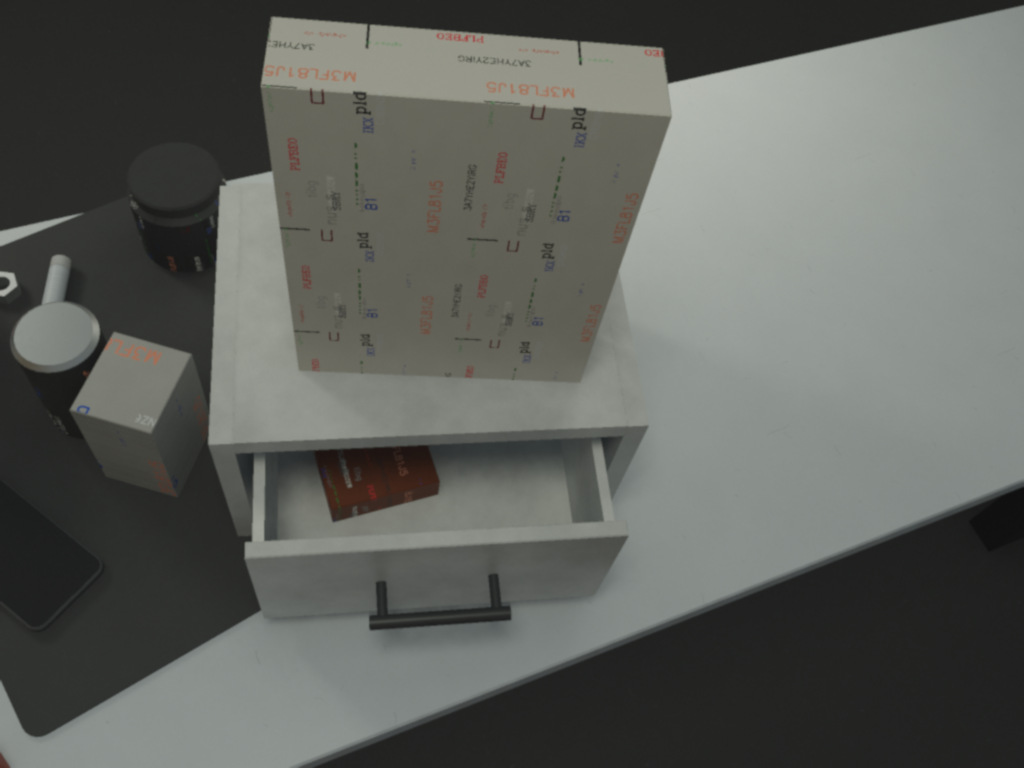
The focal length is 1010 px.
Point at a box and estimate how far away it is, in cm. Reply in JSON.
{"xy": [455, 193], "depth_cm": 56.9}
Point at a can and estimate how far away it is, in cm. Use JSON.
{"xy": [58, 356], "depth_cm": 77.4}
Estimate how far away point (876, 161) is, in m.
1.158
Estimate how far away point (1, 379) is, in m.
0.893
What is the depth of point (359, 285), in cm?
64.4
